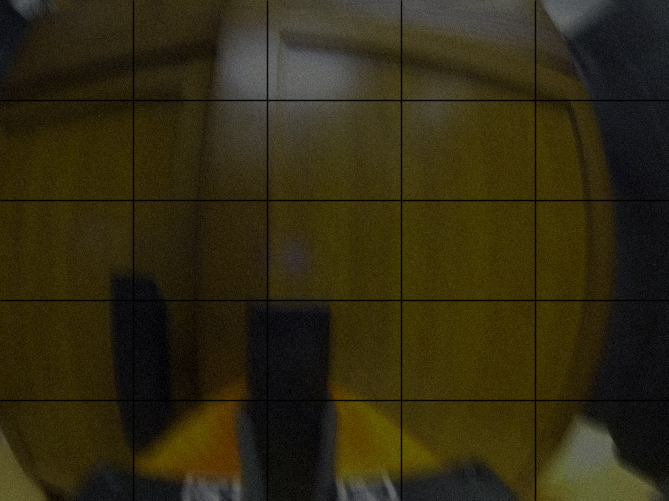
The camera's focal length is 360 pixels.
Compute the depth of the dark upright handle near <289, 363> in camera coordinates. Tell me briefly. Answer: Estimated at 0.109m.
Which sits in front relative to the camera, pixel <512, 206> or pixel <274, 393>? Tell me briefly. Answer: That's pixel <274, 393>.
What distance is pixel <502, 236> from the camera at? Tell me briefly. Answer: About 0.181m from the camera.
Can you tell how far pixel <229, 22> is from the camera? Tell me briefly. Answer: The camera is 0.155m from pixel <229, 22>.
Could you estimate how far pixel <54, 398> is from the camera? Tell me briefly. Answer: 0.196m from the camera.
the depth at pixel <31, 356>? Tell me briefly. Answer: Pixel <31, 356> sits about 0.197m away.
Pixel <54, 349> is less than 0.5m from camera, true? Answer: yep
